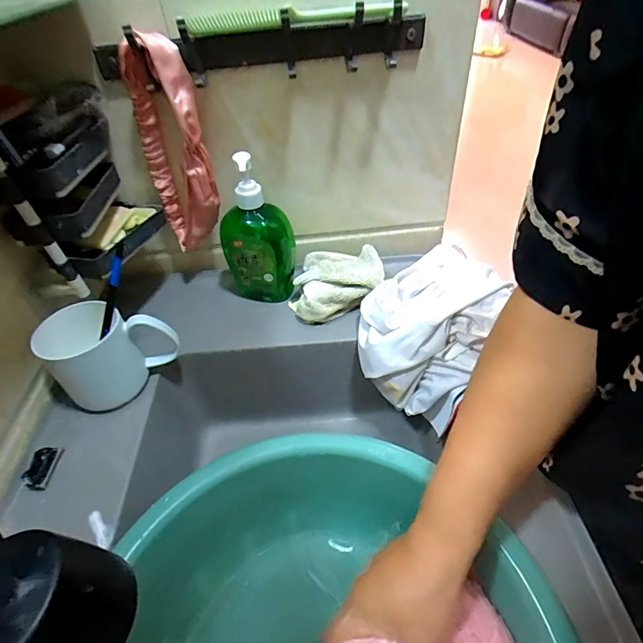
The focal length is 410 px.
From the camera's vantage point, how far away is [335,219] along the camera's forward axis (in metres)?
0.580

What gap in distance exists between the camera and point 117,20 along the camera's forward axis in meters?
0.451

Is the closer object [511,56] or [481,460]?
[481,460]

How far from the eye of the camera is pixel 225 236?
517mm

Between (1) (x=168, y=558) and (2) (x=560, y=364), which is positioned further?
(1) (x=168, y=558)

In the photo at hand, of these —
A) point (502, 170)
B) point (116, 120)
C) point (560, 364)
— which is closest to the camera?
point (560, 364)

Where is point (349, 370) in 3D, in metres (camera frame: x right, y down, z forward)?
(0.037, 0.063, 0.536)

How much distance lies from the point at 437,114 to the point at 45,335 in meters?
0.492

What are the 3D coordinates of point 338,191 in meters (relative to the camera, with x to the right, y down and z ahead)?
(0.023, -0.175, 0.552)

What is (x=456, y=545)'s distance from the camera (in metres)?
0.280

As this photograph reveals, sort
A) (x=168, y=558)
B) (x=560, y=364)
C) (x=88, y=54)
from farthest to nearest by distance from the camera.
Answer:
(x=88, y=54), (x=168, y=558), (x=560, y=364)

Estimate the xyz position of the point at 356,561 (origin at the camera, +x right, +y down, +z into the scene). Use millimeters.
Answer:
(37, 258, 441)

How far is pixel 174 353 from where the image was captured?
461 millimetres

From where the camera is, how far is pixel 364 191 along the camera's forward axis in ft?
1.825

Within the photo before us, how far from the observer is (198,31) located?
391mm

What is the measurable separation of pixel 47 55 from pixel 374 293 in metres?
0.400

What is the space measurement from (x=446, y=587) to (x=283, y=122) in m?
0.474

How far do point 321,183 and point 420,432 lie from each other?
35.4cm

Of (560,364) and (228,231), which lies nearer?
(560,364)

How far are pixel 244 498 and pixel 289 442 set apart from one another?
7.0 cm

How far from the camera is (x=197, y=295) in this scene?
0.569 metres

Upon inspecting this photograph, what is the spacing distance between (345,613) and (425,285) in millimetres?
342

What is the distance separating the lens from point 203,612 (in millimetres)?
381
